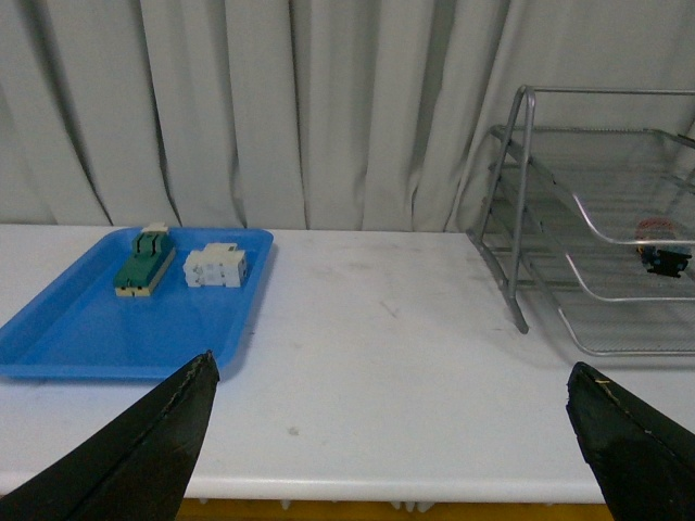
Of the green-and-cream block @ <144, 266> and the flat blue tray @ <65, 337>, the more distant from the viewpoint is the green-and-cream block.
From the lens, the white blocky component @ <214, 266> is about 58.3 cm away.
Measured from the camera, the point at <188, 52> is 58.5 cm away.
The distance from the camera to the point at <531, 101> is 50.0 cm.
